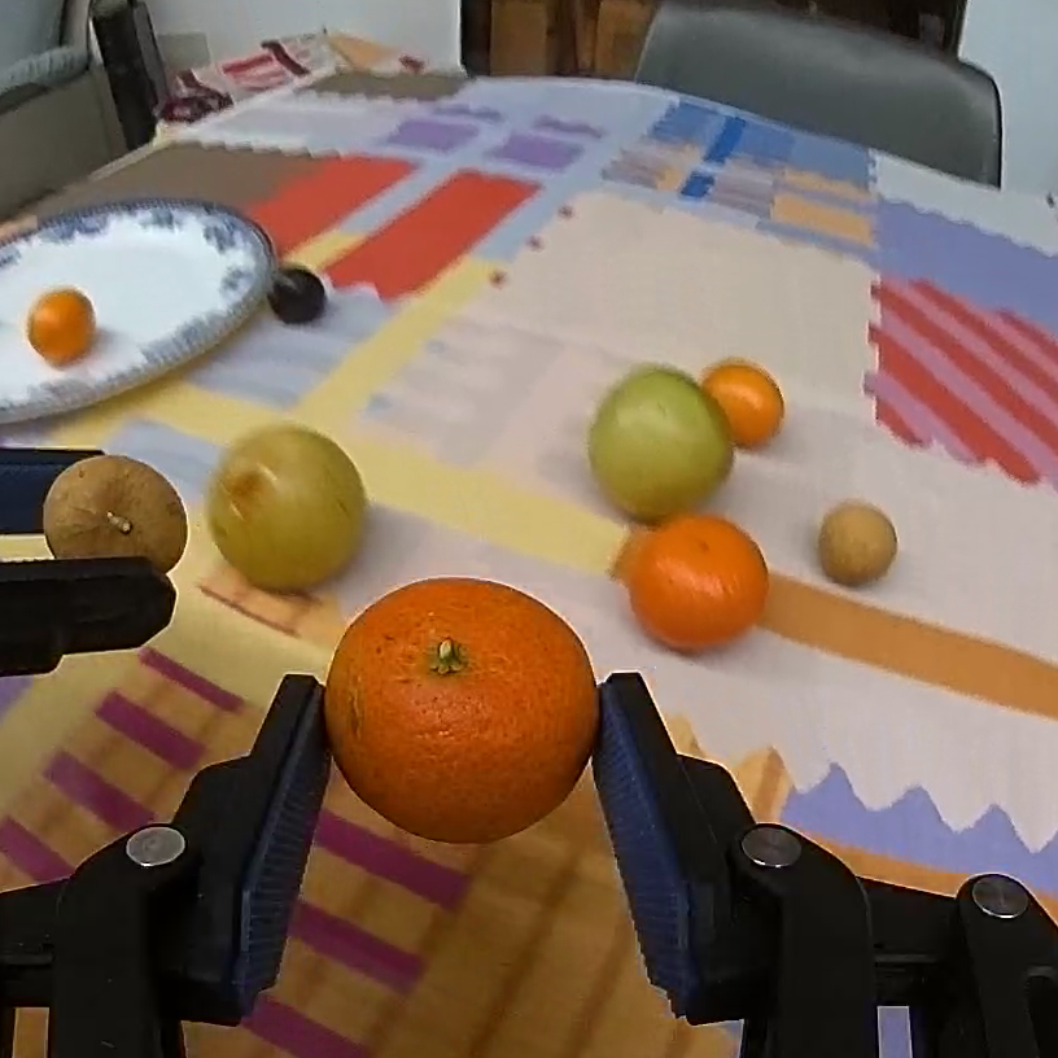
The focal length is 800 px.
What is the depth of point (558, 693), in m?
0.105
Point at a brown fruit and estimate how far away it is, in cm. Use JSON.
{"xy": [106, 508], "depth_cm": 13.3}
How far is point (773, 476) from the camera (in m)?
0.284
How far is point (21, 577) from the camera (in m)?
0.115
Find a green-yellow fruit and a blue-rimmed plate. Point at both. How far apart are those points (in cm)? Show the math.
Green-yellow fruit: pixel (660, 450), depth: about 24.2 cm
Blue-rimmed plate: pixel (171, 275), depth: about 39.8 cm
Gap in the image plane: about 23.8 cm
Depth gap = 39.8 - 24.2 = 15.6 cm
Distance = sqrt(gap in the image plane^2 + depth gap^2) = sqrt(23.8^2 + 15.6^2) = 28.5 cm
